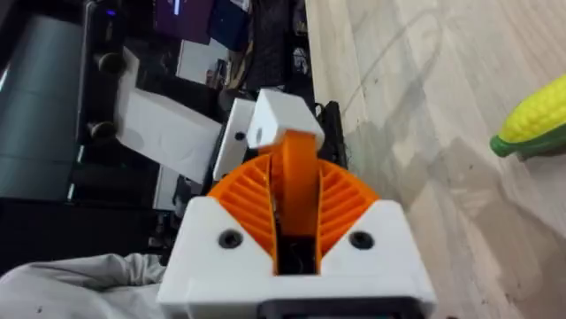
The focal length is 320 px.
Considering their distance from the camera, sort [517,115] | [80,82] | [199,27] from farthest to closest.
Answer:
1. [199,27]
2. [80,82]
3. [517,115]

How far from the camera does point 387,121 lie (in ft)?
1.252

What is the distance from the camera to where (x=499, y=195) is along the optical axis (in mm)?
243

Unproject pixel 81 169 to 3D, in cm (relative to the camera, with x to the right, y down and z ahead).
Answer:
(-245.4, 17.7, 386.8)

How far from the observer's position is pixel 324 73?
1.870ft

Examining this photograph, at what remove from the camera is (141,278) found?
3.459 ft

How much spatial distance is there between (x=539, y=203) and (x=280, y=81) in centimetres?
65.9

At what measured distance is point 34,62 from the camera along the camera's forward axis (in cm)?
386.4

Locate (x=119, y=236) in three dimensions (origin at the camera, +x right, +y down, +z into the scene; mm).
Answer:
(-797, 388, 1543)

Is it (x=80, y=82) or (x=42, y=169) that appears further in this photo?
(x=42, y=169)

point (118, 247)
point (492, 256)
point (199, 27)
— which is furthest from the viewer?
point (199, 27)

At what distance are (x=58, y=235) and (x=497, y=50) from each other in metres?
1.780

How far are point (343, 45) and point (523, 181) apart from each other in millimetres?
358

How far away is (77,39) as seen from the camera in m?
4.085

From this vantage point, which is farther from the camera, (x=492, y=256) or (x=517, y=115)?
(x=492, y=256)

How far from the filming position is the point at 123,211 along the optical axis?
1582 millimetres

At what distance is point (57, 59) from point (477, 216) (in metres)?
4.909

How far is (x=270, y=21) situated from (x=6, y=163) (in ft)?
13.560

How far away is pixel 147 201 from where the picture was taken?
3.977 metres

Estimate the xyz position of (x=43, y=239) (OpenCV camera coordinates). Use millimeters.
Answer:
(-1100, 384, 1461)

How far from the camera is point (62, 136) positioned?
3.912 m

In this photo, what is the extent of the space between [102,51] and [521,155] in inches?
12.79

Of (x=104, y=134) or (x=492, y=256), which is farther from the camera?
(x=104, y=134)
